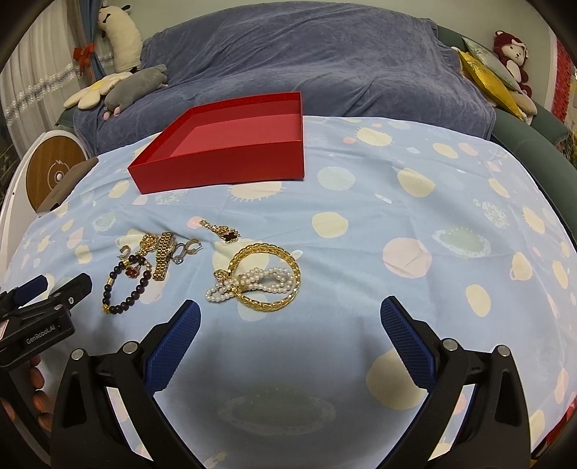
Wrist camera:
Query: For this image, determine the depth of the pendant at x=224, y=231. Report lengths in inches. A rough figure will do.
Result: about 8 in
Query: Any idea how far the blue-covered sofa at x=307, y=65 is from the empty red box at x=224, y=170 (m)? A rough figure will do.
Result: about 0.97 m
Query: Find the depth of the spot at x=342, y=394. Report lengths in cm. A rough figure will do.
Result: about 11 cm
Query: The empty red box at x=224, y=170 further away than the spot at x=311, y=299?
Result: yes
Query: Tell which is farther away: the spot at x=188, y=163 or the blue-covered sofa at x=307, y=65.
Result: the blue-covered sofa at x=307, y=65
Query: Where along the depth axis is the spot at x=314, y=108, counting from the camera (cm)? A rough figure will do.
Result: about 74 cm
